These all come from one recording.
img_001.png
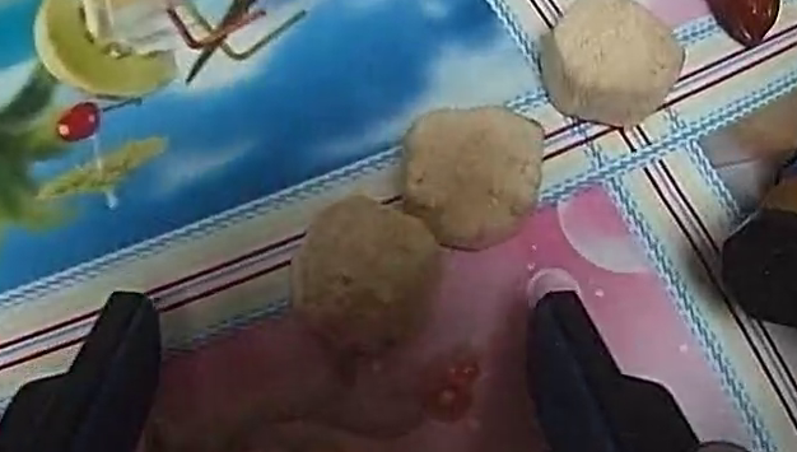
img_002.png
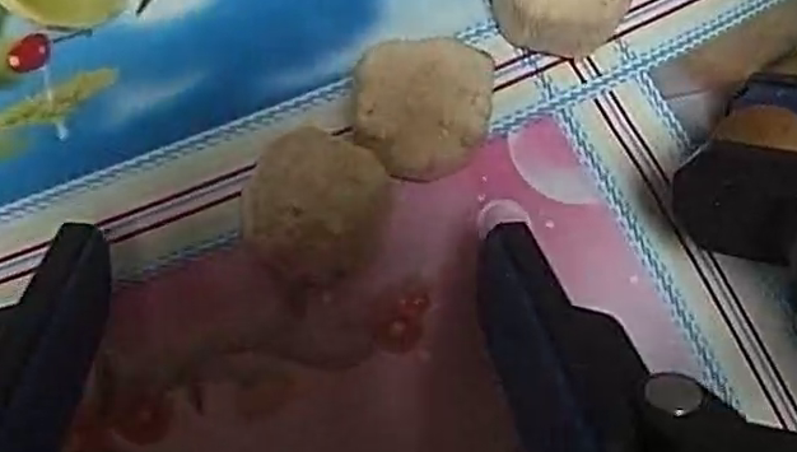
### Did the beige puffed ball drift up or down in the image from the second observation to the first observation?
Down

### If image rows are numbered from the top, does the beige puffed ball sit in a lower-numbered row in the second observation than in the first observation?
Yes

